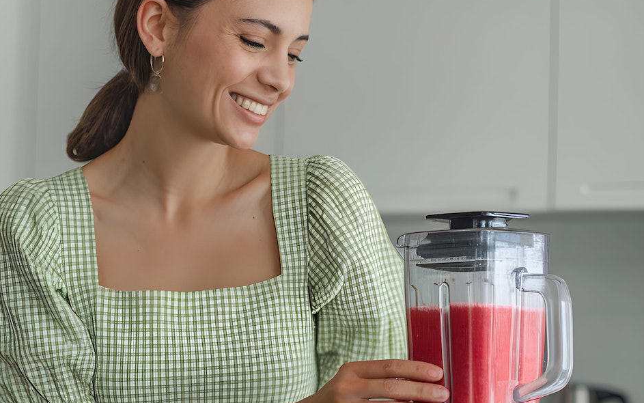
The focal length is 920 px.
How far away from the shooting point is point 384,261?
908 millimetres

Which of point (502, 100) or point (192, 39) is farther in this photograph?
point (502, 100)

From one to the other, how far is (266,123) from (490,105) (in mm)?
482

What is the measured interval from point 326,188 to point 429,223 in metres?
1.24

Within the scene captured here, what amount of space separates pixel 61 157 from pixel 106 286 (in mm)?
1318

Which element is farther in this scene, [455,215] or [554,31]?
[554,31]

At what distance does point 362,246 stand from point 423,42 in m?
1.12

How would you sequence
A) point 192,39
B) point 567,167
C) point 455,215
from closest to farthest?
point 455,215, point 192,39, point 567,167

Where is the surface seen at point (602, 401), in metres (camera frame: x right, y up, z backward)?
(0.59, -0.42, -1.97)

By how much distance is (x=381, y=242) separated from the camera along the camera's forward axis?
913 millimetres

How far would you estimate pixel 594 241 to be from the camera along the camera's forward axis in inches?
82.9

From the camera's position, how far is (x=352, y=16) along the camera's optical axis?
1.96 meters

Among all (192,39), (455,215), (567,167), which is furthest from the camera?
(567,167)

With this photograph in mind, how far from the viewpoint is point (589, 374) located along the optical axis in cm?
208

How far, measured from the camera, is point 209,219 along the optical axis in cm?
92

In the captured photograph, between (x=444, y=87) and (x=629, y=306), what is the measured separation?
65 cm

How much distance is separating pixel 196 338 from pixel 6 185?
1.39 metres

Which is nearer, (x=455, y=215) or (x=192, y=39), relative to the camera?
(x=455, y=215)

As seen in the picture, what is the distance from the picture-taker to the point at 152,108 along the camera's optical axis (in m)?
0.92

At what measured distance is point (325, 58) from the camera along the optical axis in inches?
77.6

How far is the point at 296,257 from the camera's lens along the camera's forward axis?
888mm

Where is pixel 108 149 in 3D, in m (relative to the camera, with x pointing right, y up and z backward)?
(-0.23, 0.06, -0.98)

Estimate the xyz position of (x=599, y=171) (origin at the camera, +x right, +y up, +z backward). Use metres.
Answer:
(0.54, 0.06, -1.84)
